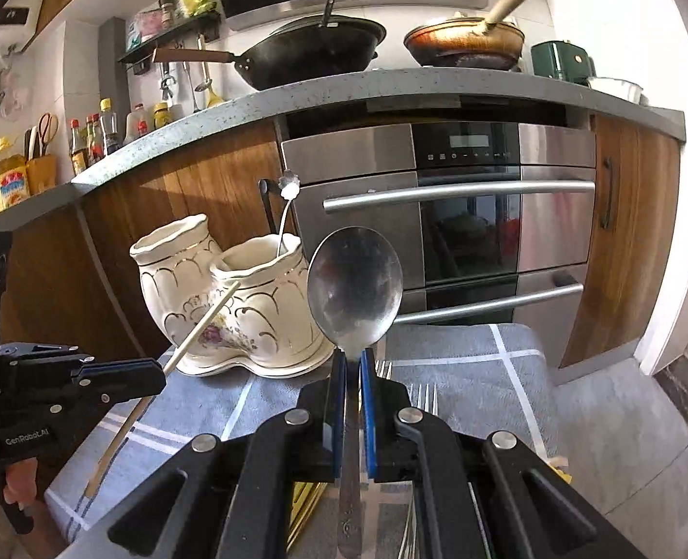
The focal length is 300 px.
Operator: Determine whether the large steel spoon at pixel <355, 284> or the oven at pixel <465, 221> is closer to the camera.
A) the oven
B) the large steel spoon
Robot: B
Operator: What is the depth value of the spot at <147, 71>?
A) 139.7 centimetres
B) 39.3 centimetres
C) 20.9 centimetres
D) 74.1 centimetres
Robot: D
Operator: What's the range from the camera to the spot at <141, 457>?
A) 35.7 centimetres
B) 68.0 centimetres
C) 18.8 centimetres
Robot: C
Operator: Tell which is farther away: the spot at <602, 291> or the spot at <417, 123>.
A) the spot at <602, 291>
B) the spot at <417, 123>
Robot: A
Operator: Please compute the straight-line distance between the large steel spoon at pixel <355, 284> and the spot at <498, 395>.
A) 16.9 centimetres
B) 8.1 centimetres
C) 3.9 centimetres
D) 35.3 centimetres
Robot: A
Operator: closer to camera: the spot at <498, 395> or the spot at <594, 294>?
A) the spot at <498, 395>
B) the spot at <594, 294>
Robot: A
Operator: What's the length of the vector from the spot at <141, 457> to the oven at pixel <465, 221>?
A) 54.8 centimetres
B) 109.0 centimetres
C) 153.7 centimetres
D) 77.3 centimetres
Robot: A
